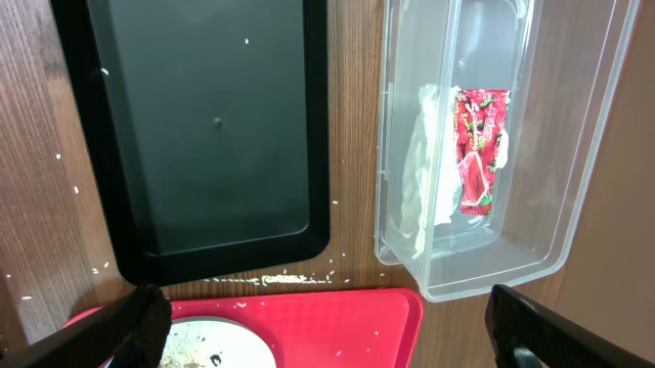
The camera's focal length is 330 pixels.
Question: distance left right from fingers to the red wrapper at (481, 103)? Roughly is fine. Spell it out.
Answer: Right by sixteen centimetres.

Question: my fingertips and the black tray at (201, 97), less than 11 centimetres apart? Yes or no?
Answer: No.

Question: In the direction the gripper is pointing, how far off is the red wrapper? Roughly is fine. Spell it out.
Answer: Twenty-seven centimetres.

